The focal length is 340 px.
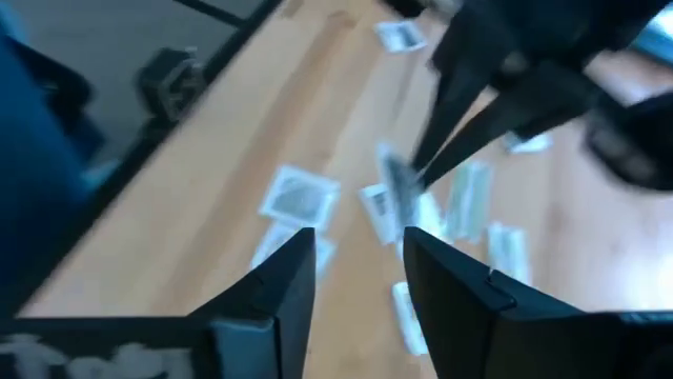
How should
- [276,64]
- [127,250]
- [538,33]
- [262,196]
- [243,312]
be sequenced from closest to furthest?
[243,312] < [538,33] < [127,250] < [262,196] < [276,64]

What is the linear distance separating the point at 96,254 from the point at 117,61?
1.370 metres

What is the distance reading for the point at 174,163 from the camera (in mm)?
297

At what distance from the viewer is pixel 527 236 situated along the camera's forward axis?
0.334m

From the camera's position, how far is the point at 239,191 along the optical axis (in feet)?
0.974

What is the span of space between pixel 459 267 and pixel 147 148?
297 millimetres

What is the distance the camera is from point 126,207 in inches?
10.68

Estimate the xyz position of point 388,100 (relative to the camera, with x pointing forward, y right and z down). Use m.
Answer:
(0.383, 0.060, -0.096)

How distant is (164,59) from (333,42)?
203mm

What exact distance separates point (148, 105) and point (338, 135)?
0.565 feet

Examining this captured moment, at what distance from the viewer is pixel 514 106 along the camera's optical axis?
154 mm

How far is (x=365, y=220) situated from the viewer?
0.307 metres

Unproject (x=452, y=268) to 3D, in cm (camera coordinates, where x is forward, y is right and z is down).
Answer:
(7.6, 2.6, 1.8)

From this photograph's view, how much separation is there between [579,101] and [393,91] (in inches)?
10.24

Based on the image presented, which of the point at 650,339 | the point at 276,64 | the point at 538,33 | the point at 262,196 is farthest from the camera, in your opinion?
the point at 276,64

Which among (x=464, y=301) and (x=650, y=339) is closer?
(x=650, y=339)

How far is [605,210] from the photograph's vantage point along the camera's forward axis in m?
0.371

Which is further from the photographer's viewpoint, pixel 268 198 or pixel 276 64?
pixel 276 64

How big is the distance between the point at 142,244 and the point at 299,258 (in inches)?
8.98

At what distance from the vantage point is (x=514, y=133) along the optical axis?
0.186 meters

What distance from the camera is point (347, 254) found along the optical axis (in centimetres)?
29.0

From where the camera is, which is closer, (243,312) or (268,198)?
(243,312)

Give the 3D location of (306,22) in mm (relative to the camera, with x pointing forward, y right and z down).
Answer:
(419, -35, -201)
